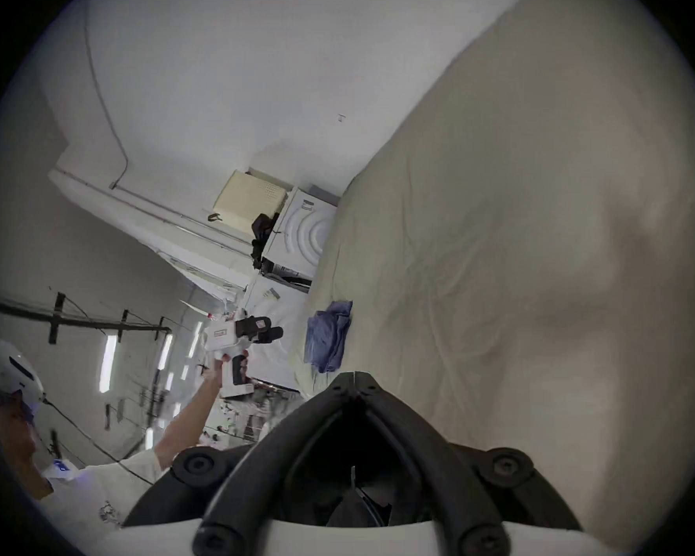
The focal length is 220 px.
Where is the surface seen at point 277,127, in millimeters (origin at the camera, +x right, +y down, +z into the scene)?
(-429, -904, 1103)

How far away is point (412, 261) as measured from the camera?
36.7 centimetres

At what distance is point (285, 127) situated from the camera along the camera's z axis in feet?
3.595

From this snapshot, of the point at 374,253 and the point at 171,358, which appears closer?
the point at 374,253

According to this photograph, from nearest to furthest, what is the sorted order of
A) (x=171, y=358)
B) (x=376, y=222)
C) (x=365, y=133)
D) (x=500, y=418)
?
1. (x=500, y=418)
2. (x=376, y=222)
3. (x=365, y=133)
4. (x=171, y=358)

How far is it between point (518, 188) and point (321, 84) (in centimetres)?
107.3

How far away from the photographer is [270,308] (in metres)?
1.196

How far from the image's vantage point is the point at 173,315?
4.919 meters

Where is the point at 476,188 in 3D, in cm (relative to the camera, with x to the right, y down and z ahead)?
(18.1, -12.6, 26.4)

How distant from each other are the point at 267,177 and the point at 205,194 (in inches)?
37.42

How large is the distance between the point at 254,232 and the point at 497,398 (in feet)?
5.027

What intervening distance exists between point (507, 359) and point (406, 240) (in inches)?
11.47

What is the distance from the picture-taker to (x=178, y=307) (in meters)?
5.013

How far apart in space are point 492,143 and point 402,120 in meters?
0.861

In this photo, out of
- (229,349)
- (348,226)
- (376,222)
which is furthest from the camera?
(348,226)

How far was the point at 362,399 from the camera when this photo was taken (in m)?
0.081

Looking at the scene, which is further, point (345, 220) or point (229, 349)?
point (345, 220)

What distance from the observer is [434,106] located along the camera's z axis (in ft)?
1.720

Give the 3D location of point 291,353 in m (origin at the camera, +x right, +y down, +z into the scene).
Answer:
(-0.282, 0.376, 1.049)

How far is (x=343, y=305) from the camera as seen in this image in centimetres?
57.9

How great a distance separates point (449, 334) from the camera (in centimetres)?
23.5

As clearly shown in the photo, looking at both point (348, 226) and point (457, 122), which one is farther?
point (348, 226)

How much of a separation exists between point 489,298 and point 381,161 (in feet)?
2.703
